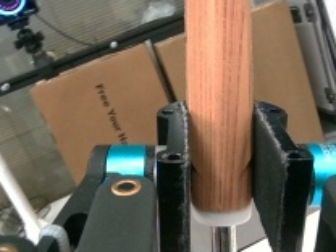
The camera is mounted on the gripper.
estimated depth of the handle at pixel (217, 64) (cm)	9.2
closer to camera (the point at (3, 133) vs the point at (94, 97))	point at (94, 97)
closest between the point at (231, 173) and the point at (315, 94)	point at (231, 173)
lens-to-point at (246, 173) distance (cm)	9.8
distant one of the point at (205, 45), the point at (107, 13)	point at (107, 13)
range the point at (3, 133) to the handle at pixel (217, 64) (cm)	270.7
